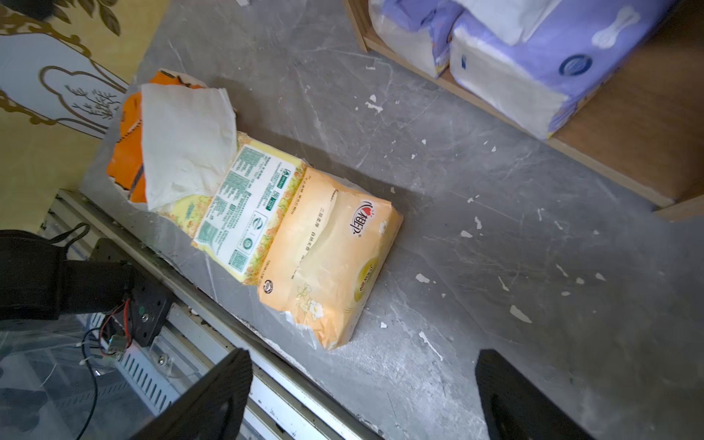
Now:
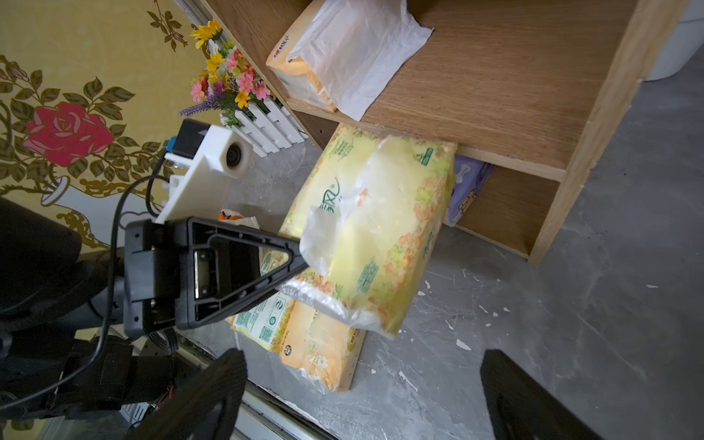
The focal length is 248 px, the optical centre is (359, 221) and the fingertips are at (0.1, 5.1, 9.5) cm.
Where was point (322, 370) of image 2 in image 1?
[315, 319]
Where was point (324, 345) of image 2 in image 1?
[320, 290]
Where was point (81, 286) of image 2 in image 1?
out of view
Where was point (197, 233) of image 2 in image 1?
out of view
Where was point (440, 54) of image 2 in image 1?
out of view
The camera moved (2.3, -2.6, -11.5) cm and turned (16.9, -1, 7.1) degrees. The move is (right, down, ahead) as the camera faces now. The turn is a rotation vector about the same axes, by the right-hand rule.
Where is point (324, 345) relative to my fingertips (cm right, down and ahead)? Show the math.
Match in image 1: (320, 290)
Lens distortion: small, but non-square pixels can throw off triangulation
Depth ≈ 29.0 cm
Right of the camera ≈ -4.1 cm
Down from the camera ≈ 13.7 cm
Offset = (right, down, depth) − fingertips = (-4.1, 13.7, 29.0) − (0.1, 5.1, 9.5) = (-4.2, 8.6, 19.5) cm
If I closed now, would that point be between the fingertips? no
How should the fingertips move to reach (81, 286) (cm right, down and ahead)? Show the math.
Match in image 1: out of view, so can't triangulate
Depth ≈ 16.5 cm
Right of the camera ≈ -18.6 cm
Down from the camera ≈ 4.1 cm
Offset = (right, down, depth) − fingertips = (-18.6, 4.1, 16.5) − (0.1, 5.1, 9.5) = (-18.7, -1.0, 7.0) cm
If I closed now, would that point be between the fingertips? no
